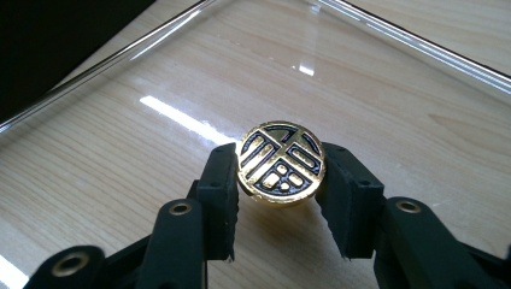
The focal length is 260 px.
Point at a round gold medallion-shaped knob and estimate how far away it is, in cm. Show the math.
Location: (279, 149)
Endpoints: (238, 163), (324, 163)
Size in pixels = 324 - 238 = 86 px
Physical size ≈ 2.7 cm
Depth = focal length * physical size / size in pixels = 260 * 2.7 / 86 = 8.2 cm
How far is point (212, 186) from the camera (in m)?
0.07
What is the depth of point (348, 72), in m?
0.16
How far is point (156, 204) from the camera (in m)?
0.12
